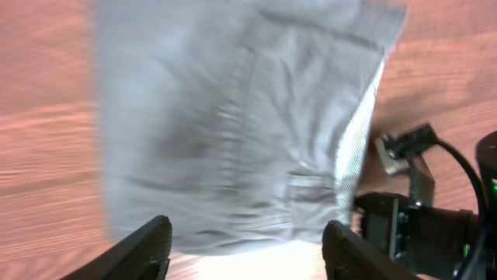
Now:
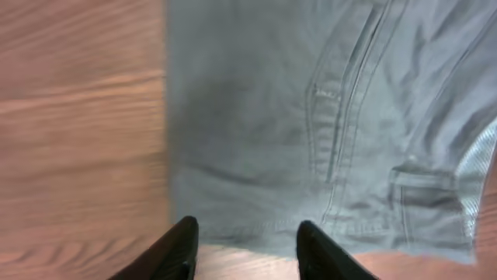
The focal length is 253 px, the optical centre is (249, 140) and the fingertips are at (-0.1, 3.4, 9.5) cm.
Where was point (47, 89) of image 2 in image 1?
out of view
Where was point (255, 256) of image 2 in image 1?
[181, 255]
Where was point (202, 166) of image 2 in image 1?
[131, 178]
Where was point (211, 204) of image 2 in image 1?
[143, 211]
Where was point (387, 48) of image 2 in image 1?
[268, 80]
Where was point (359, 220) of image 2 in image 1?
[263, 217]
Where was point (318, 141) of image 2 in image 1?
[221, 153]
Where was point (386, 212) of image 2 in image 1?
[284, 209]
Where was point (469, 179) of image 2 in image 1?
[346, 178]
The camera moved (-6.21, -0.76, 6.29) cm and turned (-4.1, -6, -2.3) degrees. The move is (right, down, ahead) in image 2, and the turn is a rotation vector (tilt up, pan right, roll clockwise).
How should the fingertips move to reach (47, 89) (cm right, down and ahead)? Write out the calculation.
Same point in image 1: out of view, so can't triangulate
Estimated depth: about 21.8 cm
Right of the camera: about -17.6 cm
Down from the camera: about -4.4 cm
From the fingertips = (right, down, depth) - fingertips = (-17.6, -4.4, 21.8) - (-0.1, 3.4, 9.5) = (-17.5, -7.8, 12.3) cm
Between the fingers? no
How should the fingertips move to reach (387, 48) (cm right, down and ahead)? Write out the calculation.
Same point in image 1: (268, 80)
Lens distortion: small
Without the rotation = (268, 80) rotated by (4.1, 6, 2.3) degrees = (298, 61)
Shift in x = 298 - 387 = -89 px
Pixels from centre = 298 - 249 = 49 px
Depth = (focal length * move right - pixels from centre * move ahead) / shift = (253 * (-6.21) - 49 * 6.29) / (-89) = (-1571.13 - 308.21) / (-89) = -1879.34 / (-89) = 21.1 cm
Right of the camera: about 11.6 cm
Down from the camera: about -7.8 cm
From the fingertips = (right, down, depth) - fingertips = (11.6, -7.8, 21.1) - (-0.1, 3.4, 9.5) = (11.7, -11.2, 11.6) cm
Between the fingers? no
